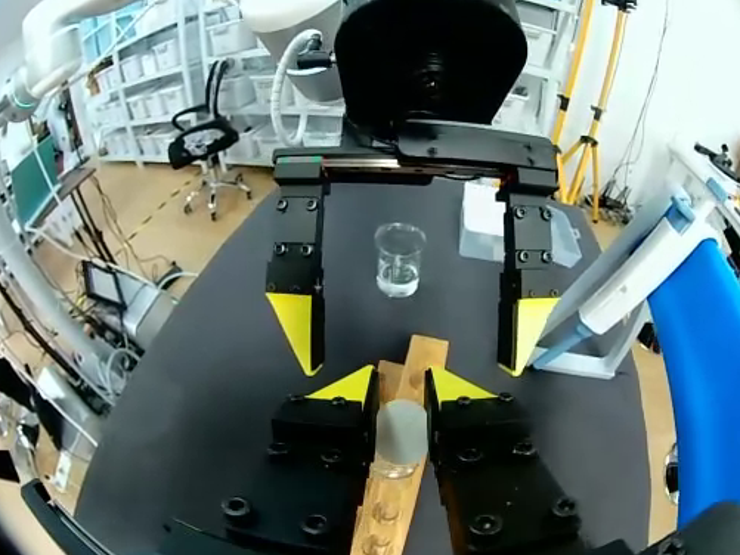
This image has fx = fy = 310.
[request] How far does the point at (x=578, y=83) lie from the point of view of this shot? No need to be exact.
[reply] 143 centimetres
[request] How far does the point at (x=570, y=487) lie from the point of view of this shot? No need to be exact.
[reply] 23 centimetres
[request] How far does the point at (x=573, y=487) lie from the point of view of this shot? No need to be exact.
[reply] 23 centimetres
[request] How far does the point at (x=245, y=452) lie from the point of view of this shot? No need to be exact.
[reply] 28 centimetres
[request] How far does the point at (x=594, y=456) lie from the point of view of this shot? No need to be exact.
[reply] 25 centimetres
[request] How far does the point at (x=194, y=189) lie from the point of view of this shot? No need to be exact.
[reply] 213 centimetres
